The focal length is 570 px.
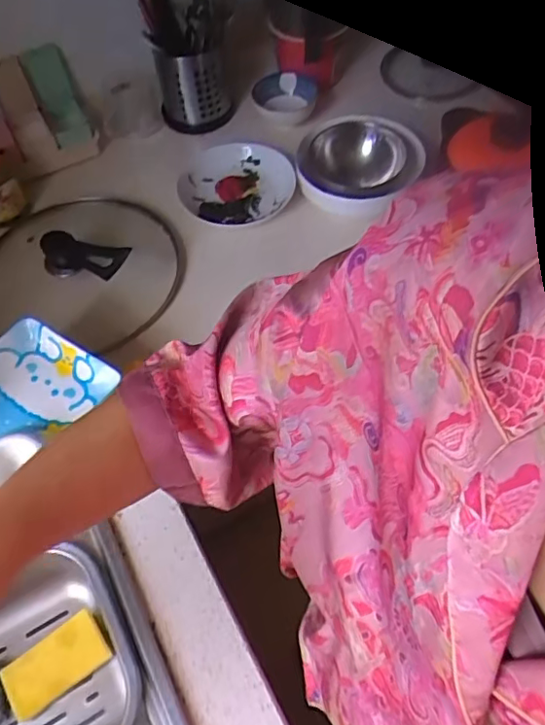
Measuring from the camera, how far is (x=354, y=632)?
0.379 meters

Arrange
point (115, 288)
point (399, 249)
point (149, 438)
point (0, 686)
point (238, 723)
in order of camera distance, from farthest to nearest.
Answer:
1. point (115, 288)
2. point (0, 686)
3. point (238, 723)
4. point (149, 438)
5. point (399, 249)

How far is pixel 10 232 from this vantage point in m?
0.896

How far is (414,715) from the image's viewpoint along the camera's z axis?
0.335 m

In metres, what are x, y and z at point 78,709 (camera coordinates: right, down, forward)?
(-0.217, 0.388, 0.640)

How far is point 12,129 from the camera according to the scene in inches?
39.39

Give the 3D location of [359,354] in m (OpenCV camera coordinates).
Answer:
(0.050, -0.005, 0.328)

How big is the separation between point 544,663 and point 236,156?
914 mm

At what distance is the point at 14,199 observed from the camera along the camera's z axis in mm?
907

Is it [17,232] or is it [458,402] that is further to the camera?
[17,232]

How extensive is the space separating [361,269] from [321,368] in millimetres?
65

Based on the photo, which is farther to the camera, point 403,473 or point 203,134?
point 203,134

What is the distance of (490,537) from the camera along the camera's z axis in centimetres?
23.8

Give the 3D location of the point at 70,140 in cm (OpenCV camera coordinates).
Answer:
(-35.2, -38.7, 99.9)

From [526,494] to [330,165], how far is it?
744 millimetres

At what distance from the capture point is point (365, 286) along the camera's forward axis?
1.019 ft

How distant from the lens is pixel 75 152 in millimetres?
1005

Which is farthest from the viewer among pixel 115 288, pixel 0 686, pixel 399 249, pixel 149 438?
pixel 115 288

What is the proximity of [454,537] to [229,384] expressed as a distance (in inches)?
6.86

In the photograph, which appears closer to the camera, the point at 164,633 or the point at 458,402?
the point at 458,402

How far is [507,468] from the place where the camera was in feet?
0.756

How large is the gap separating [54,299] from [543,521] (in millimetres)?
739

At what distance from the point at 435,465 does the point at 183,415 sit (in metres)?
0.181
